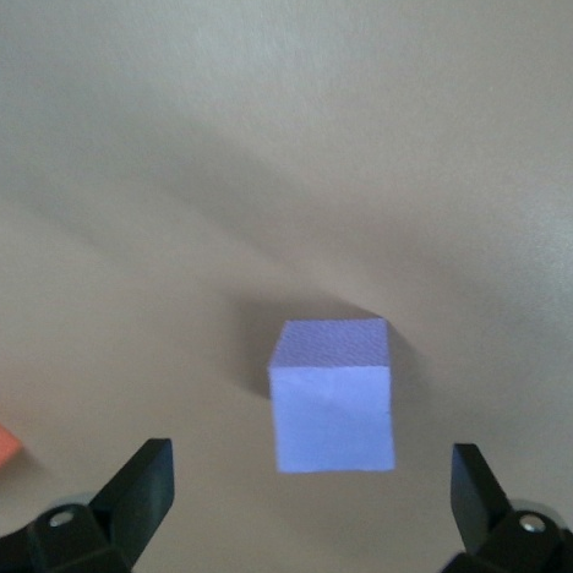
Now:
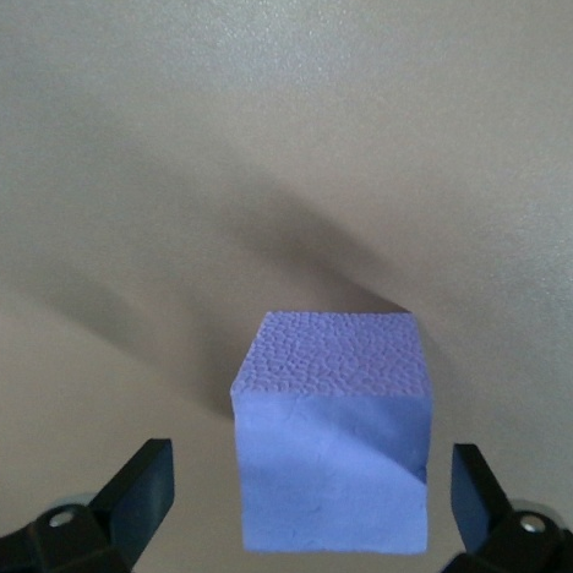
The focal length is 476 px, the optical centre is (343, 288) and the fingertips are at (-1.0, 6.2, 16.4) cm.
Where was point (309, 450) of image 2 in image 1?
[317, 404]
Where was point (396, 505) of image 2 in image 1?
[372, 437]
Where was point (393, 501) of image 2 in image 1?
[371, 435]
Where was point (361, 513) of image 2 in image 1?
[352, 444]
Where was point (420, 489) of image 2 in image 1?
[387, 425]
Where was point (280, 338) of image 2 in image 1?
[297, 337]
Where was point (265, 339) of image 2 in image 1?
[287, 338]
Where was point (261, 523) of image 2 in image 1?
[290, 453]
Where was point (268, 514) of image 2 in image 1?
[294, 447]
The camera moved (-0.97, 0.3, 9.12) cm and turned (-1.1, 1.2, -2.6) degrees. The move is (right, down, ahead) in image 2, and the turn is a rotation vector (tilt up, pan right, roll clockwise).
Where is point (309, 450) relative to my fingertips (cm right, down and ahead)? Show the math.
Match in image 1: (317, 404)
Lens distortion: small
Without the rotation = (317, 404) rotated by (1.1, -1.2, 2.6) degrees = (302, 393)
Disparity in y = 393 - 450 = -57 px
Pixels from centre = 393 - 288 = 105 px
Depth = (focal length * move down - pixels from centre * move ahead) / disparity = (476 * 0.3 - 105 * 9.12) / (-57) = (142.8 - 957.6) / (-57) = -814.8 / (-57) = 14.3 cm
Right of the camera = (x - centre x) * depth / focal length = (309 - 343) * 14.3 / 476 = -1.0 cm
Down from the camera = (y - centre y) * depth / focal length = (450 - 288) * 14.3 / 476 = 4.9 cm
From the fingertips = (right, down, depth) - fingertips = (-1.0, 4.9, 14.3) - (-1.0, 6.2, 16.4) = (0.0, -1.3, -2.1) cm
Between the fingers? maybe
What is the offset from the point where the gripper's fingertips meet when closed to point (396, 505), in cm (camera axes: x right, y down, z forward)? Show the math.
Match in image 1: (372, 437)
Lens distortion: small
Without the rotation = (372, 437) rotated by (1.1, -1.2, 2.6) degrees = (355, 428)
Disparity in y = 428 - 505 = -77 px
Pixels from centre = 428 - 288 = 140 px
Depth = (focal length * move down - pixels from centre * move ahead) / disparity = (476 * 0.3 - 140 * 9.12) / (-77) = (142.8 - 1276.8) / (-77) = -1134 / (-77) = 14.7 cm
Right of the camera = (x - centre x) * depth / focal length = (396 - 343) * 14.7 / 476 = 1.6 cm
Down from the camera = (y - centre y) * depth / focal length = (505 - 288) * 14.7 / 476 = 6.7 cm
From the fingertips = (right, down, depth) - fingertips = (1.6, 6.7, 14.7) - (-1.0, 6.2, 16.4) = (2.6, 0.5, -1.7) cm
Between the fingers? maybe
